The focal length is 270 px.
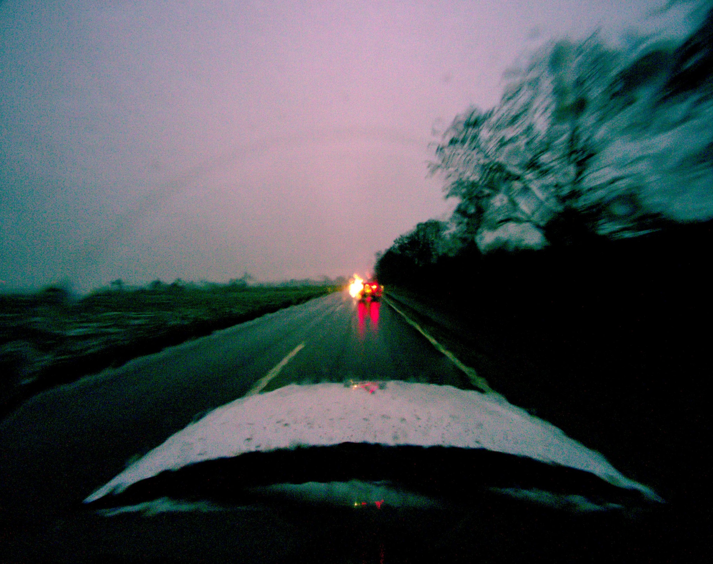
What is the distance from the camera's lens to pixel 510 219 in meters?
15.7

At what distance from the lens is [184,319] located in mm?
21210

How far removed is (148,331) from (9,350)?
16.2 feet

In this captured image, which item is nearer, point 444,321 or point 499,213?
point 444,321

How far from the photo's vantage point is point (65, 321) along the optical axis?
896 inches

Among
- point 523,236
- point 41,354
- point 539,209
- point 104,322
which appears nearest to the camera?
point 41,354

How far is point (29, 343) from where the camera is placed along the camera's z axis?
1313 cm

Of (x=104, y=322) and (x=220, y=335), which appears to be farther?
(x=104, y=322)

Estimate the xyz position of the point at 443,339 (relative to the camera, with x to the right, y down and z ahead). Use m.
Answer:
(2.30, 1.63, 7.53)

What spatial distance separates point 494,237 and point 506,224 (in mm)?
3102

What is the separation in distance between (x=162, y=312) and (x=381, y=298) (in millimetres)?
24233

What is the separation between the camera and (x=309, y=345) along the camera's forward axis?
6674mm

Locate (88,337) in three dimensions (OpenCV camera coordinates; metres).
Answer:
(-14.61, 3.00, 14.26)

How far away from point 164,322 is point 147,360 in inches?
658

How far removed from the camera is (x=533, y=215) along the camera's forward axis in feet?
51.1

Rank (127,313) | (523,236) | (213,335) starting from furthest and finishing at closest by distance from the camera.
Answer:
1. (127,313)
2. (523,236)
3. (213,335)

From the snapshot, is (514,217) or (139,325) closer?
(514,217)

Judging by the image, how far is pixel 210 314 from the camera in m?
24.4

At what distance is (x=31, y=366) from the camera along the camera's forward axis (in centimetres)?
923

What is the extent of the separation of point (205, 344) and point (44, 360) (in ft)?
26.0

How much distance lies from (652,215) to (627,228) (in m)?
0.70

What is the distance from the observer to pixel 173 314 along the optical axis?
2636 cm

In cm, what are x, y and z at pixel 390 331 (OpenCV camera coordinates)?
(89, 155, 822)
